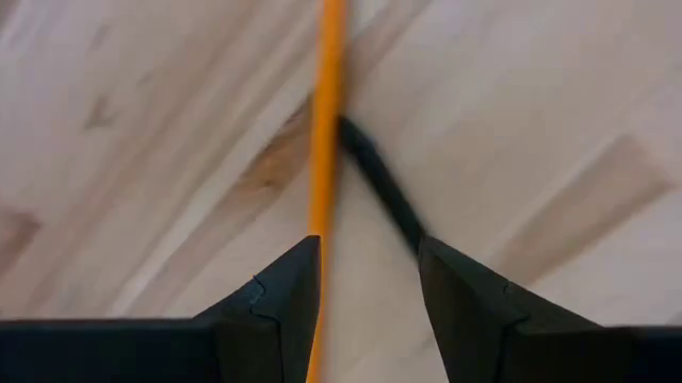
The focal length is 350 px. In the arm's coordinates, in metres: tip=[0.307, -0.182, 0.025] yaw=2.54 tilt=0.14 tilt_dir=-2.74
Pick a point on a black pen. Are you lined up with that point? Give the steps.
Black pen: pixel (385, 192)
Going straight down, the gripper lands at: (364, 229)
Offset right in the image ≈ 0.007 m
Offset up in the image ≈ 0.016 m
Image right, in the arm's axes = (cos(yaw), sin(yaw)) = (cos(2.54), sin(2.54)) = (-0.824, 0.566)
Image up, in the arm's axes = (-sin(yaw), cos(yaw)) = (-0.566, -0.824)
Move = offset right × image right + offset up × image up = 0.007 × (-0.824, 0.566) + 0.016 × (-0.566, -0.824) = (-0.015, -0.009) m
Target = tip + move = (0.307, -0.182) + (-0.015, -0.009) = (0.292, -0.191) m
Distance to move = √((-0.015)² + (-0.009)²) = 0.017 m
Lined up (within 0.02 m)? 0.017 < 0.02, so yes
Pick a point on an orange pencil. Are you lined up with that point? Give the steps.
Orange pencil: pixel (324, 160)
Going straight down, the gripper lands at: (364, 229)
Offset right in the image ≈ -0.015 m
Offset up in the image ≈ 0.027 m
Image right, in the arm's axes = (cos(yaw), sin(yaw)) = (cos(2.54), sin(2.54)) = (-0.824, 0.566)
Image up, in the arm's axes = (-sin(yaw), cos(yaw)) = (-0.566, -0.824)
Move = offset right × image right + offset up × image up = -0.015 × (-0.824, 0.566) + 0.027 × (-0.566, -0.824) = (-0.003, -0.031) m
Target = tip + move = (0.307, -0.182) + (-0.003, -0.031) = (0.304, -0.213) m
Distance to move = √((-0.003)² + (-0.031)²) = 0.031 m
Lined up (within 0.02 m)? 0.031 ≥ 0.02, so no
